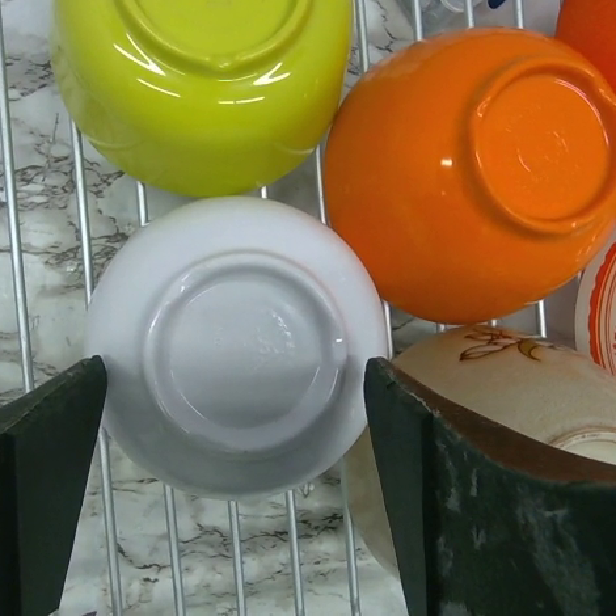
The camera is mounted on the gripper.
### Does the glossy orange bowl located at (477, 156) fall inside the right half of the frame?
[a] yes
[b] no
[a]

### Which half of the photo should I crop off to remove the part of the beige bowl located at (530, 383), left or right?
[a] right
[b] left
[a]

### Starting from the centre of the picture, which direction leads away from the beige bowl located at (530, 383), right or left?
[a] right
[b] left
[b]

